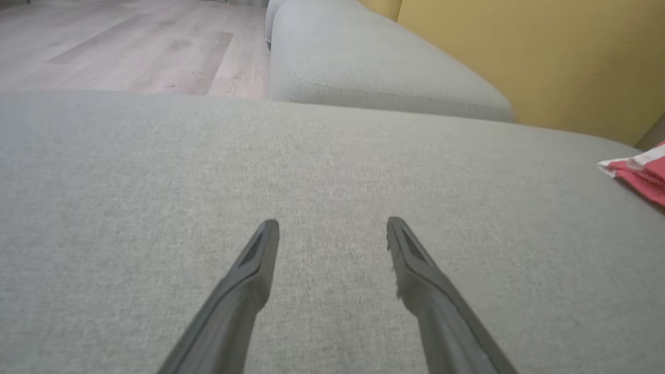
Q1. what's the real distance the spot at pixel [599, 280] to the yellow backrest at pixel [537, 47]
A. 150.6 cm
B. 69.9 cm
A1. B

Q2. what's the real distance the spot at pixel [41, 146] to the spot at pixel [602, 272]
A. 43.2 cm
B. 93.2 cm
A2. A

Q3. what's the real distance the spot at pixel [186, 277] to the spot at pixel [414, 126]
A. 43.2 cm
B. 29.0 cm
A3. B

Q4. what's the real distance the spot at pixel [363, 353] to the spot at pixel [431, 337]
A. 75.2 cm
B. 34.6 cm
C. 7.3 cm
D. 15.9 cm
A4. C

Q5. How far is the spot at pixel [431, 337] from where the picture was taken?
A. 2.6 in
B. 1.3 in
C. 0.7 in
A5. A

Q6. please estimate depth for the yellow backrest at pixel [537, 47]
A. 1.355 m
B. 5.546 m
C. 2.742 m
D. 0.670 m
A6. D

